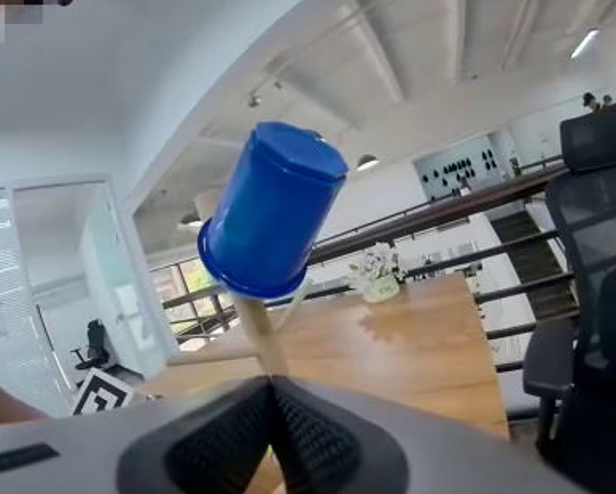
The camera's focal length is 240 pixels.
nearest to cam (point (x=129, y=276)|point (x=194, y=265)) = point (x=129, y=276)
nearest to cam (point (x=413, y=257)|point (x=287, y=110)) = point (x=287, y=110)
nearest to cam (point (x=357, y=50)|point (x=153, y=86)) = point (x=153, y=86)
